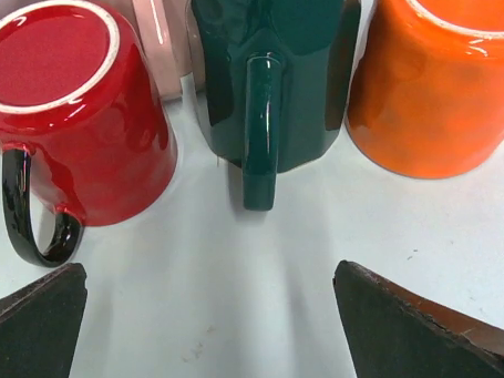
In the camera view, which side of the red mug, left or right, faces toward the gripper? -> right
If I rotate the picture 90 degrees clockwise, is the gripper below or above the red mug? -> below
